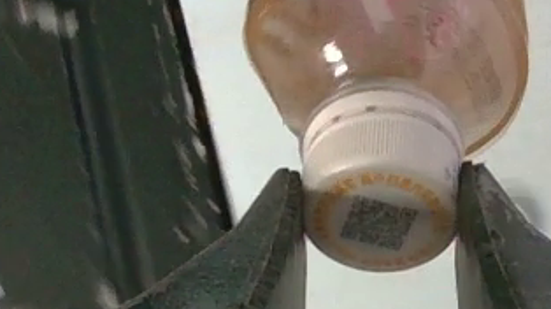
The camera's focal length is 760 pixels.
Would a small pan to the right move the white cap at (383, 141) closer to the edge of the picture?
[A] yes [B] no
B
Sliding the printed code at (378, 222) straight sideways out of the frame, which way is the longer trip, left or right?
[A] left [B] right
A
